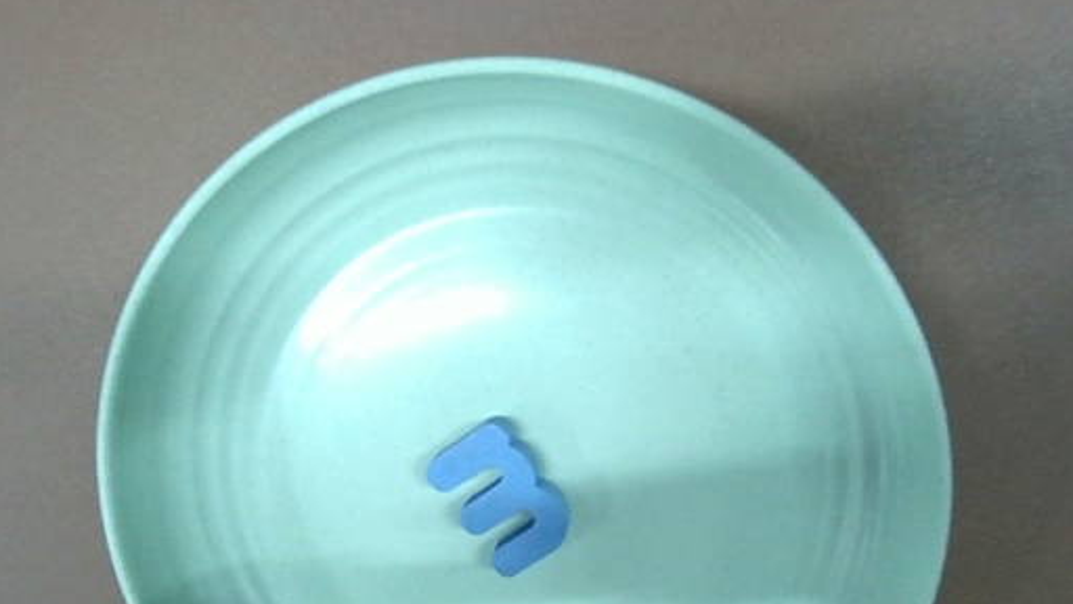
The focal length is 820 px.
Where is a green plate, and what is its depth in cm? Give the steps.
Location: (275, 307)
Edges: (106, 380), (946, 439)
Apparent span = √((946 − 106)² + (439 − 380)²) = 842 px
Real span ≈ 19.2 cm
Depth = focal length × real span ÷ apparent span = 820 × 19.2 ÷ 842 = 18.7 cm
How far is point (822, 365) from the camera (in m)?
0.187
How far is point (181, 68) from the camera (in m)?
0.202
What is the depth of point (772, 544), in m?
0.202
